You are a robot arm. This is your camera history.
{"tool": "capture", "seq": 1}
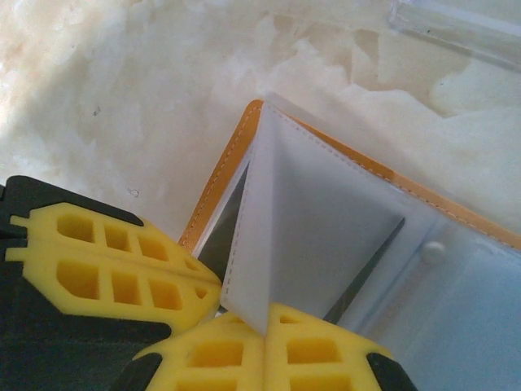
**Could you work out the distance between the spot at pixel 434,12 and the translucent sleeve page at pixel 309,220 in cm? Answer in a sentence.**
The segment joining the spot at pixel 434,12 and the translucent sleeve page at pixel 309,220 has a length of 8.2 cm.

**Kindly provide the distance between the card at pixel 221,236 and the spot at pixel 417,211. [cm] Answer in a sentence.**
The 3D distance between the card at pixel 221,236 and the spot at pixel 417,211 comes to 7.2 cm.

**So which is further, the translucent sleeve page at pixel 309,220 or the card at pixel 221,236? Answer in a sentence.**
Of the translucent sleeve page at pixel 309,220 and the card at pixel 221,236, the one farther from the camera is the card.

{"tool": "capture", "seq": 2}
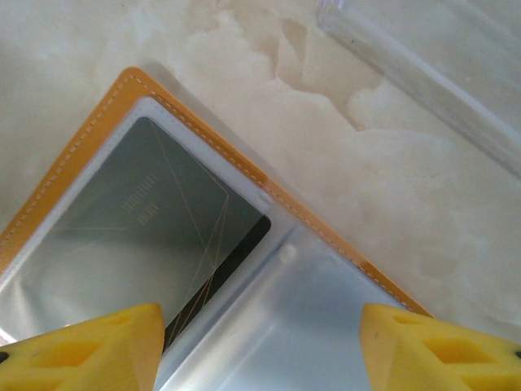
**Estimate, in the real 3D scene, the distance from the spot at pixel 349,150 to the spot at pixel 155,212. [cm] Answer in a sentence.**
In the real scene, the spot at pixel 349,150 and the spot at pixel 155,212 are separated by 6.8 cm, point to point.

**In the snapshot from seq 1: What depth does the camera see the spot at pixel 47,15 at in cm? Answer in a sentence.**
In camera coordinates, the spot at pixel 47,15 has a depth of 21.2 cm.

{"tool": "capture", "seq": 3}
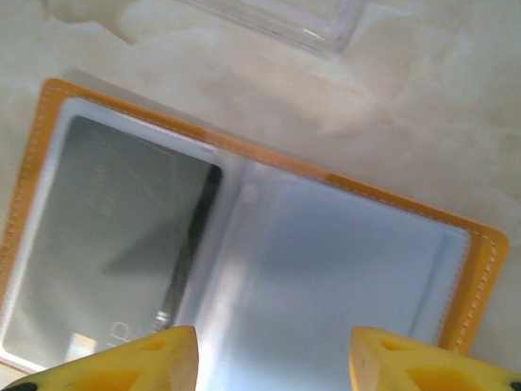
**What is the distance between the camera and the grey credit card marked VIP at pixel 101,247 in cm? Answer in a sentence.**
The grey credit card marked VIP at pixel 101,247 has a depth from the camera of 12.2 cm.

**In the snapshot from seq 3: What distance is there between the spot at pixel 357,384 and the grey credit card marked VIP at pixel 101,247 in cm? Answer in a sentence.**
The grey credit card marked VIP at pixel 101,247 lies at a distance from the spot at pixel 357,384 of about 8.8 cm.

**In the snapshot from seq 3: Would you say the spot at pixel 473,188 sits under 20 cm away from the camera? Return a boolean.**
true

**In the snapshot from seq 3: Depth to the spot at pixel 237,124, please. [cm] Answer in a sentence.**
The depth of the spot at pixel 237,124 is 12.8 cm.

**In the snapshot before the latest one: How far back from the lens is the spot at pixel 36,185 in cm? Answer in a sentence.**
The spot at pixel 36,185 has a depth from the camera of 11.4 cm.

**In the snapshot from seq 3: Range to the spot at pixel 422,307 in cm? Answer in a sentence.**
The distance between the camera and the spot at pixel 422,307 comes out to 11.7 cm.

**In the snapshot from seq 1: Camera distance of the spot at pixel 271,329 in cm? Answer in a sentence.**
Measured from the camera, the spot at pixel 271,329 is 7.4 cm away.

